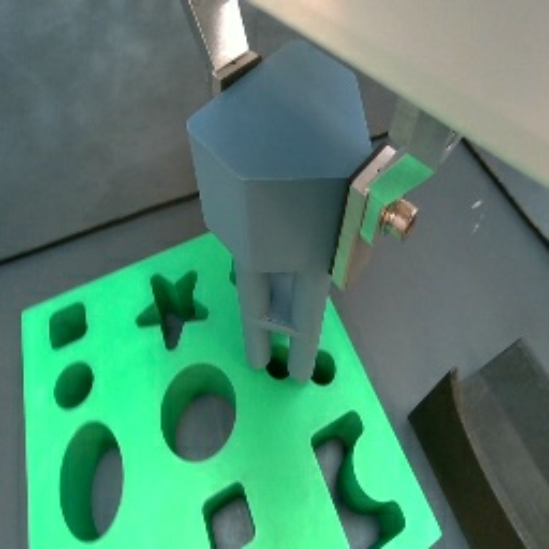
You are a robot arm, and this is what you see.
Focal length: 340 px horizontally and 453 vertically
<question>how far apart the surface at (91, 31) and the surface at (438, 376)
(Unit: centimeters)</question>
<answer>A string stretched from the surface at (91, 31) to the surface at (438, 376) would measure 41.8 centimeters.</answer>
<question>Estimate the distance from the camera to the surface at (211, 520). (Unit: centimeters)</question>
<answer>The camera is separated from the surface at (211, 520) by 24.8 centimeters.</answer>
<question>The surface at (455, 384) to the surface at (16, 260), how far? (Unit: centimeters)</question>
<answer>Taking depth into account, the surface at (455, 384) and the surface at (16, 260) are 41.5 centimeters apart.</answer>
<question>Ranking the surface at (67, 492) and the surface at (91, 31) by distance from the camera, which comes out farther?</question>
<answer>Comparing the surface at (91, 31) and the surface at (67, 492), the more distant object is the surface at (91, 31).</answer>
